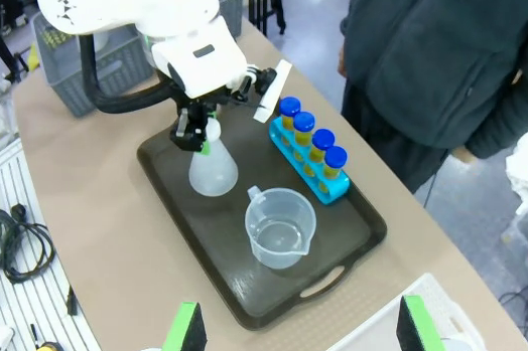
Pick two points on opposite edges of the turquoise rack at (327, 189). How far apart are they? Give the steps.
True size ≈ 17.4 cm
Edges: (277, 118), (340, 196)
Size in the image = sqrt((340 - 277)^2 + (196 - 118)^2) = 100 px
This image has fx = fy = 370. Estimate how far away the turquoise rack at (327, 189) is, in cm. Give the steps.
Depth = focal length * true size / size in the image = 370 * 17.4 / 100 = 64.4 cm
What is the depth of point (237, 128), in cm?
67.6
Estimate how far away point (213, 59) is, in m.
0.329
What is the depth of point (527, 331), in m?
1.417
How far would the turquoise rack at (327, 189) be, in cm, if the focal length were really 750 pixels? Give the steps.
Depth = focal length * true size / size in the image = 750 * 17.4 / 100 = 130.5 cm
